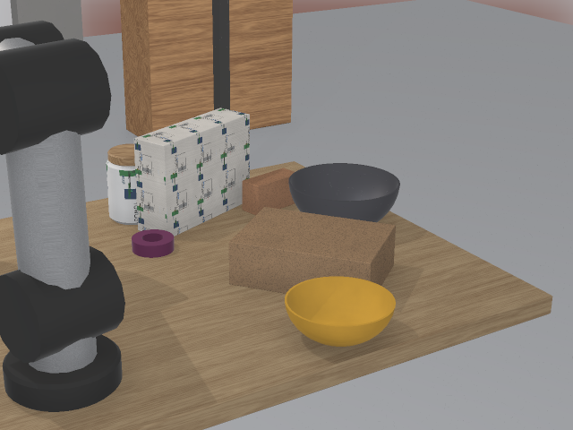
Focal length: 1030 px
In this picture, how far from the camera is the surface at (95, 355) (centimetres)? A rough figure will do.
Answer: That's 118 centimetres.
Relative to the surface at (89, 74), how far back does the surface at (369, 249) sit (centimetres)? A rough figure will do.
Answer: The surface at (369, 249) is 34 centimetres farther back.
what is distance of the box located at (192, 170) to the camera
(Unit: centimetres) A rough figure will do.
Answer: That's 159 centimetres.
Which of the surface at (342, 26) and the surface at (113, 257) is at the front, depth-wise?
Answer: That's the surface at (113, 257).
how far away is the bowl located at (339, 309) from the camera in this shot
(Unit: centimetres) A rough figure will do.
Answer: Around 134 centimetres.
